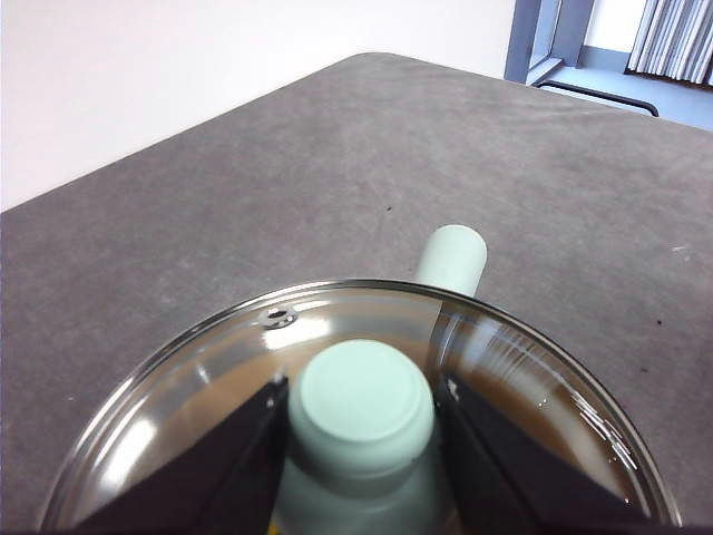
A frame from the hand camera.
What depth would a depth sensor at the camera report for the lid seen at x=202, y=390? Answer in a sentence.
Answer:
It's about 14.9 cm away.
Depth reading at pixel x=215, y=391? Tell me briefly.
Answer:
Estimated at 15.0 cm.
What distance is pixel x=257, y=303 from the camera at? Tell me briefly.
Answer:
Roughly 16.4 cm.
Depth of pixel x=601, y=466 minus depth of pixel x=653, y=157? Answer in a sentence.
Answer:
I'd say -43.6 cm.
